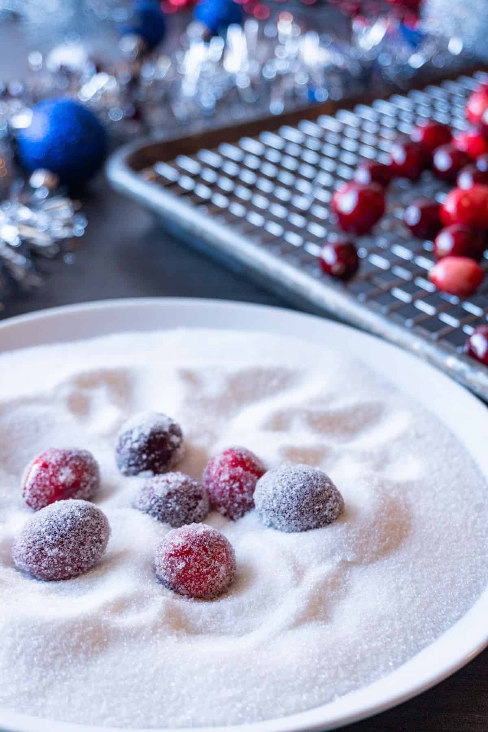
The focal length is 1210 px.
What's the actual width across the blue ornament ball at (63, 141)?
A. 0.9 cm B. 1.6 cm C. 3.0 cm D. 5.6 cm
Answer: C
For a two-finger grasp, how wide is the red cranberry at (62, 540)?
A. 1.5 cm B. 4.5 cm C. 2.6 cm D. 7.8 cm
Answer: A
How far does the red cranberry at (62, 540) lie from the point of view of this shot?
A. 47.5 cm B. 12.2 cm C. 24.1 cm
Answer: C
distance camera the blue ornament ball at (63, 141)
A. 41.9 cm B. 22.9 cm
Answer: A
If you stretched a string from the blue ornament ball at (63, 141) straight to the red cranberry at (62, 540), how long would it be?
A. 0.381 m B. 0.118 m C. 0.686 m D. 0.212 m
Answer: D
